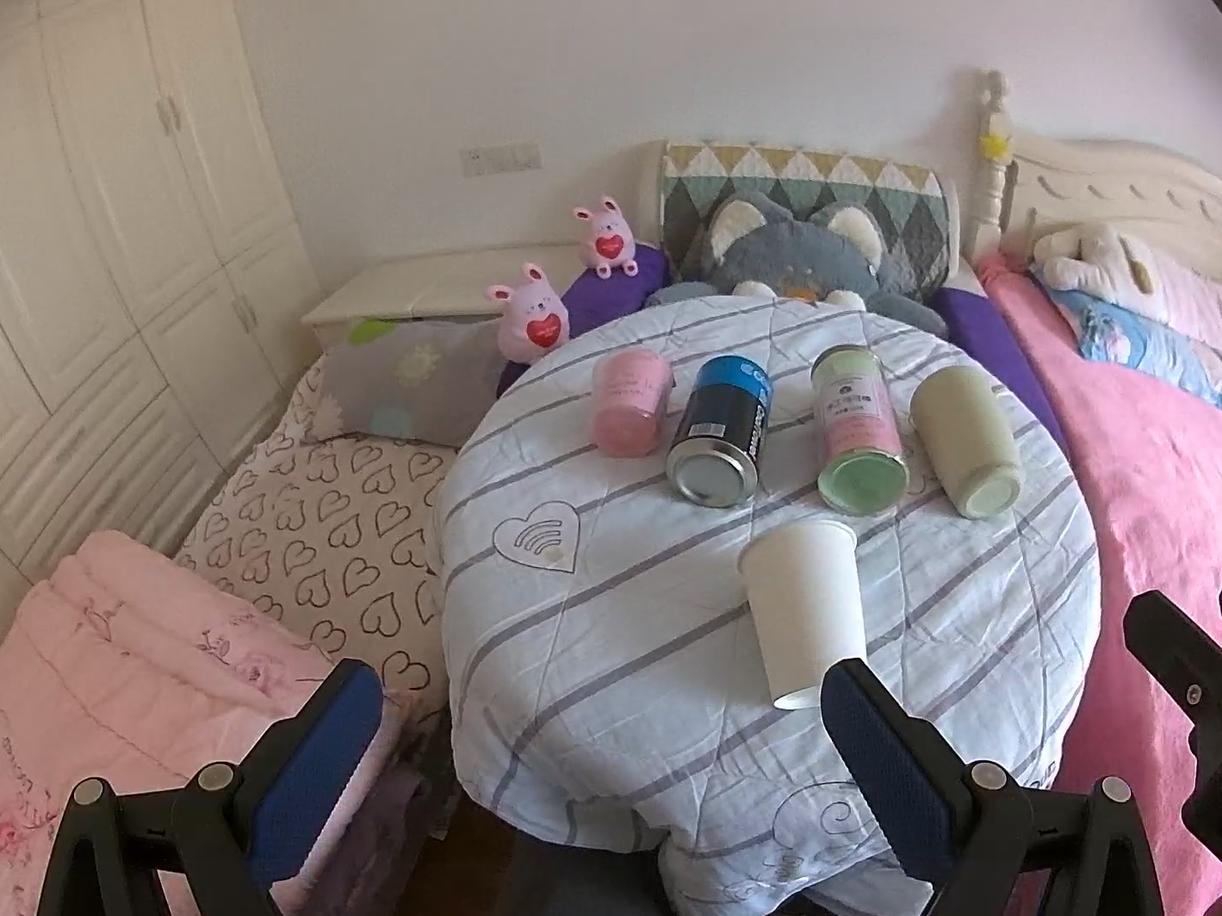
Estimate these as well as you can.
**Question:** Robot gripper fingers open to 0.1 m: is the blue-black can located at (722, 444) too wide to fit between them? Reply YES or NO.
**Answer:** NO

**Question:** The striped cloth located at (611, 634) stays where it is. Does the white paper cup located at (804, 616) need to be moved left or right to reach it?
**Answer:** left

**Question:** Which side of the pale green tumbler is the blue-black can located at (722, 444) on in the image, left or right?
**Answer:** left

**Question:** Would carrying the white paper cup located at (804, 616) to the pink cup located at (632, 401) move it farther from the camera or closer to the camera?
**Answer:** farther

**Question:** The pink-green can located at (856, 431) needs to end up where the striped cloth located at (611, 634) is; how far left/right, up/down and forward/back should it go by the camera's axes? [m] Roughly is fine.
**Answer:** 0.17 m to the left / 0.13 m down / 0.01 m back

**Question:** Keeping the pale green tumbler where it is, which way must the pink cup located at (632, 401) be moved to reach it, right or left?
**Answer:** right

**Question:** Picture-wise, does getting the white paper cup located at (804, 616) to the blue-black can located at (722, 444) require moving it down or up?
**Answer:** up

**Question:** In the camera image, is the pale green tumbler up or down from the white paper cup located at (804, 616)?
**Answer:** up

